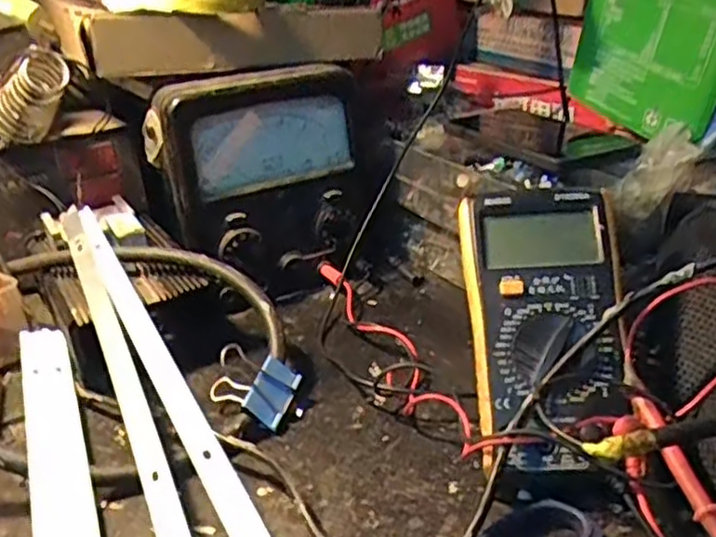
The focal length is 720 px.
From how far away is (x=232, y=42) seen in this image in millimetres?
584

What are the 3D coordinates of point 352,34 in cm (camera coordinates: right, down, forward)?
(-0.4, -20.4, 62.9)

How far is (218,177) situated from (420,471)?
28.9cm

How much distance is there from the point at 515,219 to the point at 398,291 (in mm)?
199

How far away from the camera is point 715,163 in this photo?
0.52 metres

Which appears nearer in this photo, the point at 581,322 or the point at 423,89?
the point at 581,322

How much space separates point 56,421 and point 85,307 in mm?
85

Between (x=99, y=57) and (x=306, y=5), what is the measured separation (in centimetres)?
17.8

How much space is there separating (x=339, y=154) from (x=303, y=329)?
150 millimetres

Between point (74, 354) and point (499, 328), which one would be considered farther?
point (74, 354)

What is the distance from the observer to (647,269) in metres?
0.48

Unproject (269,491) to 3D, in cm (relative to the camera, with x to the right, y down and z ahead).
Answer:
(-4.8, 12.1, 38.8)

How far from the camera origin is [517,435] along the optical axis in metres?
0.35

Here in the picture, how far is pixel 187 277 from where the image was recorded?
516mm

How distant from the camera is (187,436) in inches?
14.47

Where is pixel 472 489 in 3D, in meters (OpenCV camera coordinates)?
(0.061, 0.117, 0.381)

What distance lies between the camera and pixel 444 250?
0.61 meters

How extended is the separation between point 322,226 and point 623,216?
23.9 centimetres

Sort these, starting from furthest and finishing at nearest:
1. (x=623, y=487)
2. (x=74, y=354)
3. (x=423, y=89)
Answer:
(x=423, y=89) > (x=74, y=354) > (x=623, y=487)

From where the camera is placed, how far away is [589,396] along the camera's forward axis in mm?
371

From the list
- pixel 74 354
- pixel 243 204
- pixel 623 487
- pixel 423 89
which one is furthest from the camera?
pixel 423 89

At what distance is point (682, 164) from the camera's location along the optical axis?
494 mm
